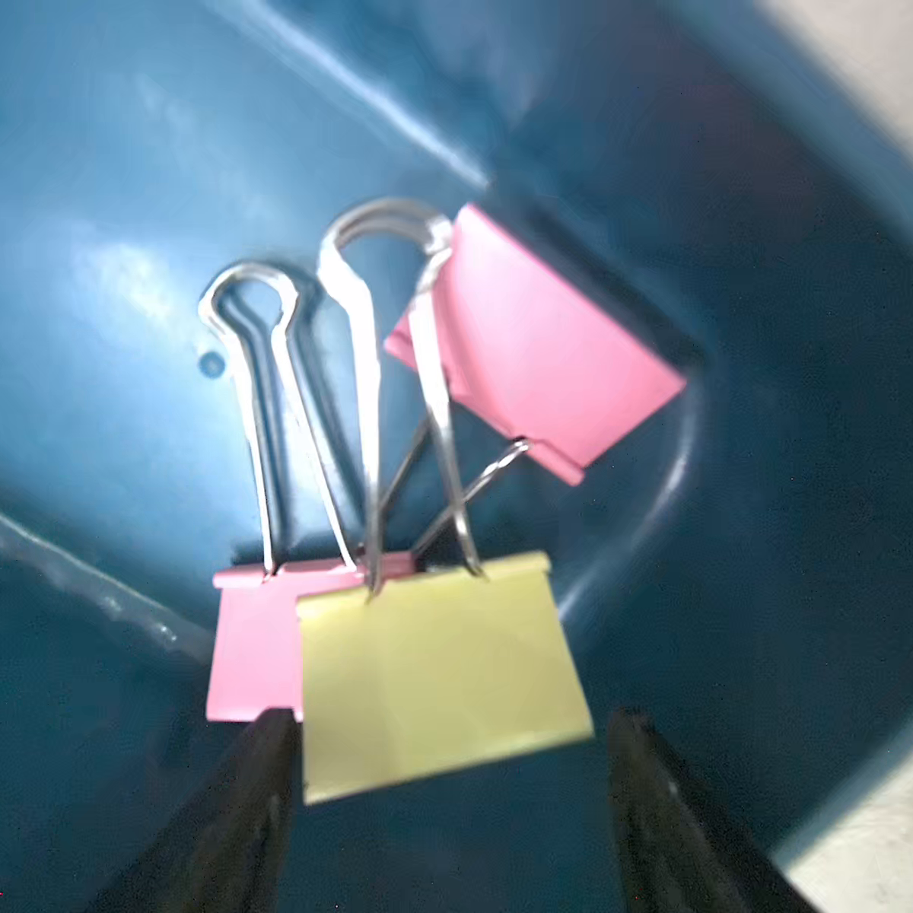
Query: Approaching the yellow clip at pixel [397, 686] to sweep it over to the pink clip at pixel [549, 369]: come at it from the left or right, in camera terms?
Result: left
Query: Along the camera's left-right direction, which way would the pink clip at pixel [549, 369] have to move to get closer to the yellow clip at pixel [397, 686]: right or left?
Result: left
